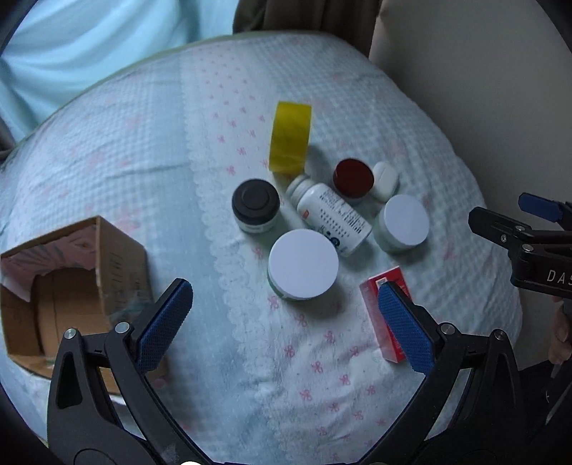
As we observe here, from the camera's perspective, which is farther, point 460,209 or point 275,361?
point 460,209

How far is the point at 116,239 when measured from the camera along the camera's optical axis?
0.570ft

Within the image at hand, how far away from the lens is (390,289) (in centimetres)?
9.7

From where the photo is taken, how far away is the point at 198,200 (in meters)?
0.27

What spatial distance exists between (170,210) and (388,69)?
2.615ft

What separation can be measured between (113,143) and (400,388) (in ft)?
1.92

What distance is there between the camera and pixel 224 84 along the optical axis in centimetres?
36.3

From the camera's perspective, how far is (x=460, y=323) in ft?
0.69

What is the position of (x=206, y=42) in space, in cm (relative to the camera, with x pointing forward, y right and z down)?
(44.3, -22.5, -49.8)

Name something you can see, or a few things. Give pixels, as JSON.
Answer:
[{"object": "open cardboard box", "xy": [68, 282]}]

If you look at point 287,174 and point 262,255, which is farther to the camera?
point 287,174

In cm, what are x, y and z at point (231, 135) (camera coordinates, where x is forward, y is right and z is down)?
(31.3, -8.4, -12.8)

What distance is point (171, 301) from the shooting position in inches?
3.46

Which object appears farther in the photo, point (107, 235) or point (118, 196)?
point (118, 196)

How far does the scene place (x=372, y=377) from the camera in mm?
190

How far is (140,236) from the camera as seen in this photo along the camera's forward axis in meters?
0.25

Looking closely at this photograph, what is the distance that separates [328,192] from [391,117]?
0.26 metres

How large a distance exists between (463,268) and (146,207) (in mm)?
468
